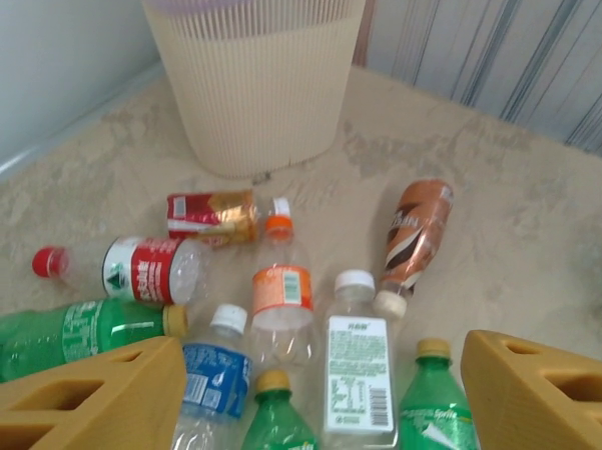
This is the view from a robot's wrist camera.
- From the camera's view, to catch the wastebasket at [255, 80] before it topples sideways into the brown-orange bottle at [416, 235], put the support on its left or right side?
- Right.
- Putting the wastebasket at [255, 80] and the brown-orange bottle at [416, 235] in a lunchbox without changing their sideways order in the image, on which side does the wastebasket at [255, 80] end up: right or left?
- Left.
